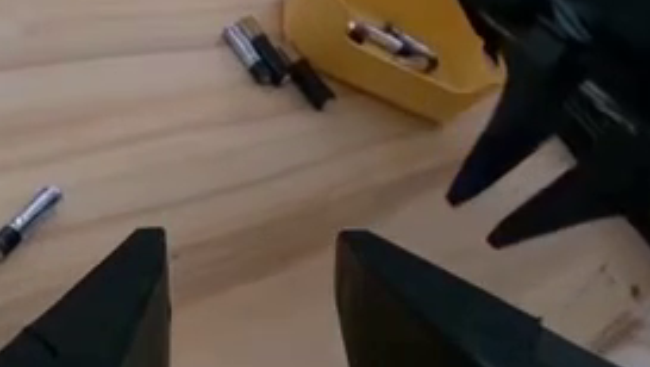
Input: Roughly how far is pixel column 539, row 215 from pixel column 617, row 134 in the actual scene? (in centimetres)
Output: 4.7
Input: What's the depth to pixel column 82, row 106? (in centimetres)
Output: 37.7
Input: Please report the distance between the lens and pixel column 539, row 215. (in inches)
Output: 14.2
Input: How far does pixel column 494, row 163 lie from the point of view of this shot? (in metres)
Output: 0.384
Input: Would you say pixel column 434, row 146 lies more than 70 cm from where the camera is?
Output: Nope
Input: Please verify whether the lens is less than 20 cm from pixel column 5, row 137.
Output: Nope
